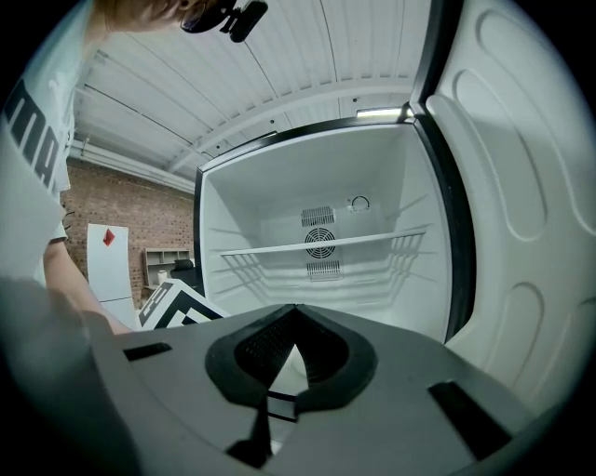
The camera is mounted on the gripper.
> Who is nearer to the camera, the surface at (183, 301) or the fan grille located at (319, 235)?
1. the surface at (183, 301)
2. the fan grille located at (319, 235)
1.
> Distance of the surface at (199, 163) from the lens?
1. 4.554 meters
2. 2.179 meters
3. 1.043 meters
2.
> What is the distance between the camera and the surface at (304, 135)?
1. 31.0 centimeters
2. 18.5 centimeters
2.
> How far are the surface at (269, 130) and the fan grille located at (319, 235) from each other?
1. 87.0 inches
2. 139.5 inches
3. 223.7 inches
1.
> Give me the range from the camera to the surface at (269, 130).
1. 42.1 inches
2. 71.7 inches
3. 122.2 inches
2.
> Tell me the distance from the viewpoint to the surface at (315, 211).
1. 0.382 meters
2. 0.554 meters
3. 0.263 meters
1.
